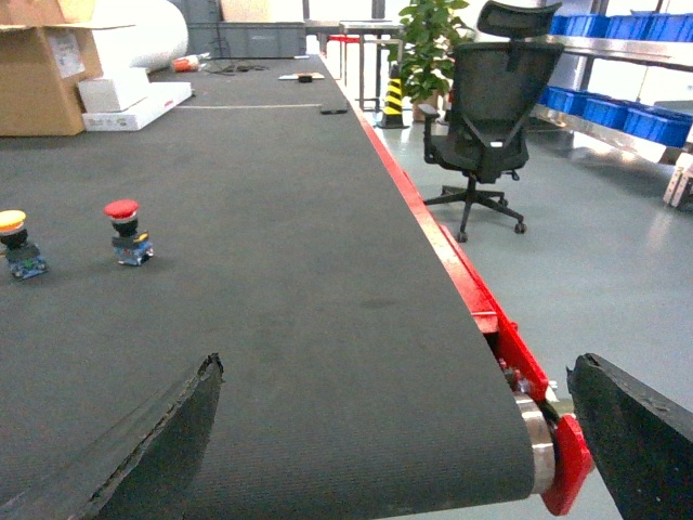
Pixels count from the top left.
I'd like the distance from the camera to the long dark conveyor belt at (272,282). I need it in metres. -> About 0.536 metres.
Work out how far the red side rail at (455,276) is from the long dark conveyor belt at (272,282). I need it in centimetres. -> About 23.1 centimetres.
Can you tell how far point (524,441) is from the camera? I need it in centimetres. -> About 36.0 centimetres.
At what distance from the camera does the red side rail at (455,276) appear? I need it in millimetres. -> About 557 millimetres.
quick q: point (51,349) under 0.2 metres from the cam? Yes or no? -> No.
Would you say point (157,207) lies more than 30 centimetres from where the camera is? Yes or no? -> Yes.
